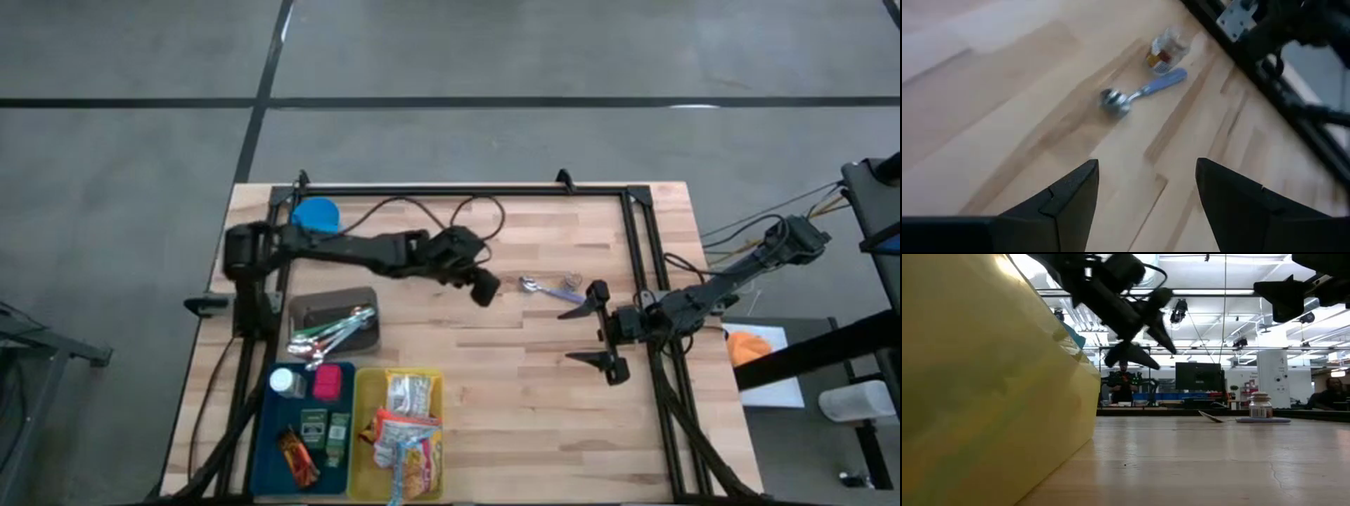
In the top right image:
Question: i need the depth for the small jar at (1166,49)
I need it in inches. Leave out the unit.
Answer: 10.6

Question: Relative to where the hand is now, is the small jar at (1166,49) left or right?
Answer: right

